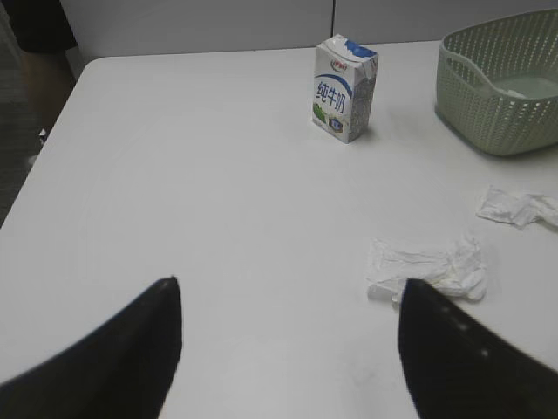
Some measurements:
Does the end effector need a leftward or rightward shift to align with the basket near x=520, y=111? right
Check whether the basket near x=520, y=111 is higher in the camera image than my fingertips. yes
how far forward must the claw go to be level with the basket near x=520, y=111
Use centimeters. 33.3 cm
